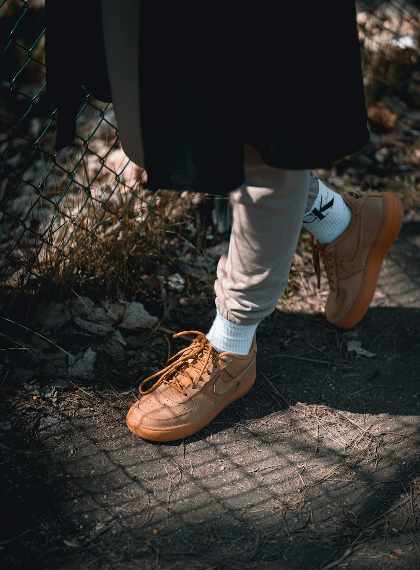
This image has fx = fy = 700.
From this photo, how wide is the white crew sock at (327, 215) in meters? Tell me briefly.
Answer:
0.09 meters
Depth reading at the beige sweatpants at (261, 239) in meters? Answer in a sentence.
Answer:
It's 1.06 meters away.
